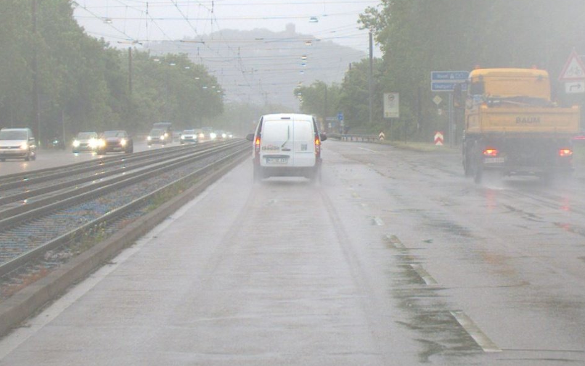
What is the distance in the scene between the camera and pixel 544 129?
52.2m

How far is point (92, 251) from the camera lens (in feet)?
77.1

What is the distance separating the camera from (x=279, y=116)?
52.5 meters

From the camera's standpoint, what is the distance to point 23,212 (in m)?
38.0

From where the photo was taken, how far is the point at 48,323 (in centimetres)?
1610

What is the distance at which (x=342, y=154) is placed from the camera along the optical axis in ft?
173

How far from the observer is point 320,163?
172ft

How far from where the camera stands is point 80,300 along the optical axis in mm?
18199
